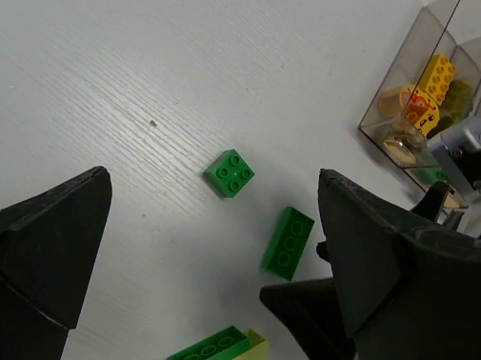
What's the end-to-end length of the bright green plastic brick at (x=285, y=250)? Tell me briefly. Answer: A ruler laid along the bright green plastic brick at (x=285, y=250) would read about 6.3cm.
